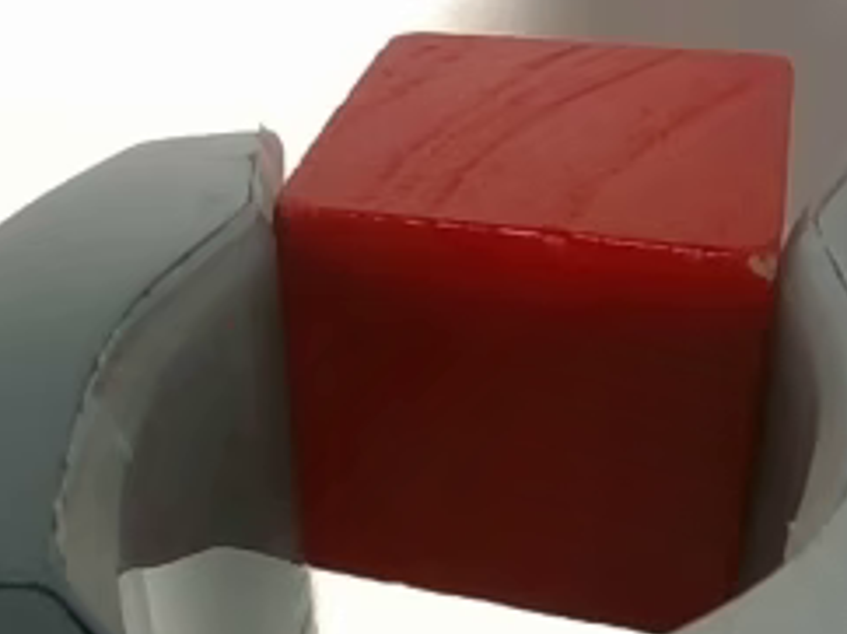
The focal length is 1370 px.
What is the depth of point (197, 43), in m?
0.223
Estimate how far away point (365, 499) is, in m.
0.119
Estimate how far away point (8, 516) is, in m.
0.079
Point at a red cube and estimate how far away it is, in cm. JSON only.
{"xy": [537, 327], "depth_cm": 10.5}
